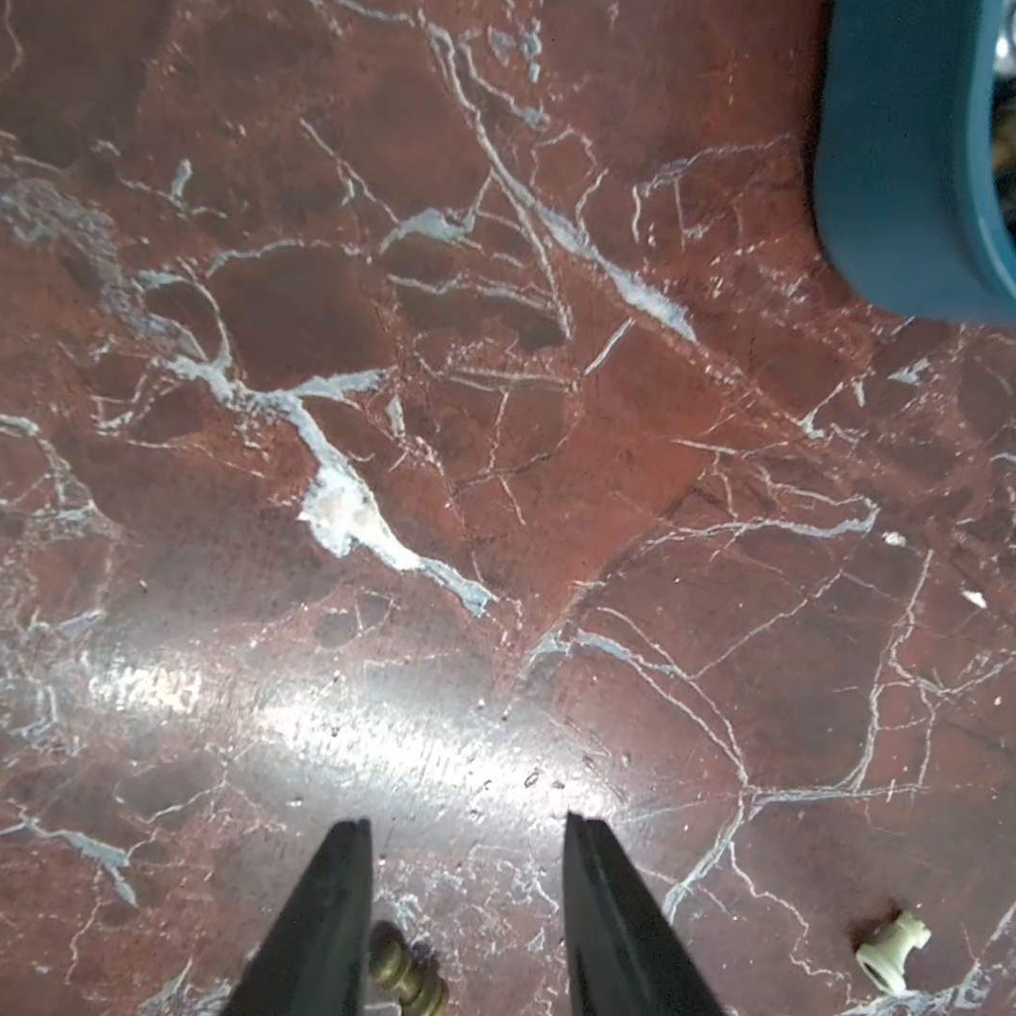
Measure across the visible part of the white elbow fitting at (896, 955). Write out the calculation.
Real size ≈ 3.1 cm
Edges: (872, 978), (927, 927)
Size in pixels = sqrt((927 - 872)^2 + (978 - 927)^2) = 75 px
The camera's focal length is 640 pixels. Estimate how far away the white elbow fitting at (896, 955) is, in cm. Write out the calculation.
Distance = focal length * real size / size in pixels = 640 * 3.1 / 75 = 26.5 cm
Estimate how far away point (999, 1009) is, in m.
0.29
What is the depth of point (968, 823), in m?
0.27
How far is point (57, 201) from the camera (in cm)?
16.0
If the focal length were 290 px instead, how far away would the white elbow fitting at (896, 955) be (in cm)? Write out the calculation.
Distance = focal length * real size / size in pixels = 290 * 3.1 / 75 = 12.0 cm
